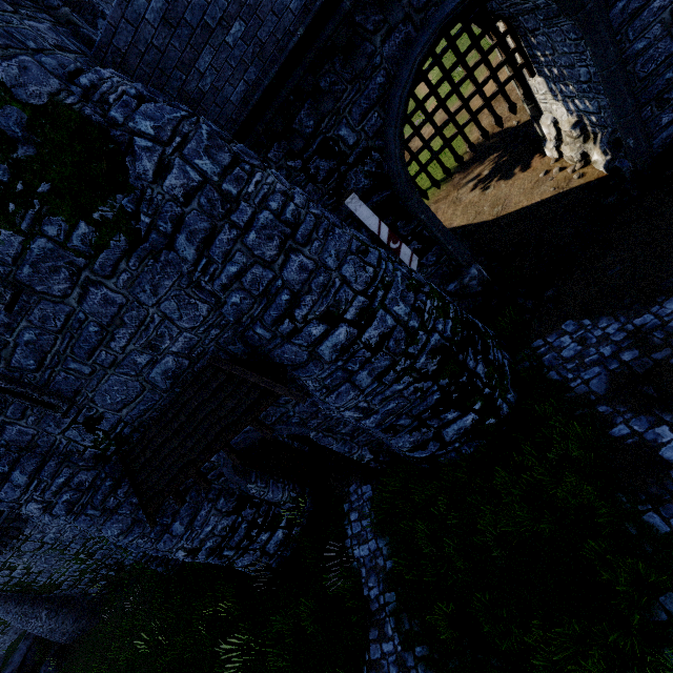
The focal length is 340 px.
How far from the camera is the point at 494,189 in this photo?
13945 millimetres

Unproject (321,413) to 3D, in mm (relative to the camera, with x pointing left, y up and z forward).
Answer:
(402, -2038, 8875)

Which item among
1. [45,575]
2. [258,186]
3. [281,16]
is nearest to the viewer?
[258,186]

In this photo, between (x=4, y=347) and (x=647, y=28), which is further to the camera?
(x=647, y=28)

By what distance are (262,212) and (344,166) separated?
373 centimetres

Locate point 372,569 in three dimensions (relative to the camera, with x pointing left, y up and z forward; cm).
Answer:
(-98, -629, 909)

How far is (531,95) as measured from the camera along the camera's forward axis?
36.6 feet

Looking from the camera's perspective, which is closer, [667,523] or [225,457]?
[667,523]

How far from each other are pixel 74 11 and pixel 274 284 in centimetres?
903

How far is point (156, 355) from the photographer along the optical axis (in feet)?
23.1

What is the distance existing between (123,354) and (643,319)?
1118 cm

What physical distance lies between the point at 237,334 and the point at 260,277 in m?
1.63

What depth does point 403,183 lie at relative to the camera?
8477 millimetres

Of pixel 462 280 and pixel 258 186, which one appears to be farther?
pixel 462 280

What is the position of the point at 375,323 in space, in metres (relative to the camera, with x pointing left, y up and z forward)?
(-0.77, 0.26, 6.57)

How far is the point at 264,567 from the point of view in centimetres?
1150

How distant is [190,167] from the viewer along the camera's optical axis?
5.05 meters

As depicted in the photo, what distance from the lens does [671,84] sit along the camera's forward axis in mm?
8094

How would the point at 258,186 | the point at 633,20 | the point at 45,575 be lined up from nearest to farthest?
1. the point at 258,186
2. the point at 633,20
3. the point at 45,575

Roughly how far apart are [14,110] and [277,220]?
11.7 feet

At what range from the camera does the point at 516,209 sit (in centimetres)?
1244

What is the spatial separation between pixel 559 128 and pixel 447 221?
5024 millimetres

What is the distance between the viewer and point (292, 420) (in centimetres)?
888
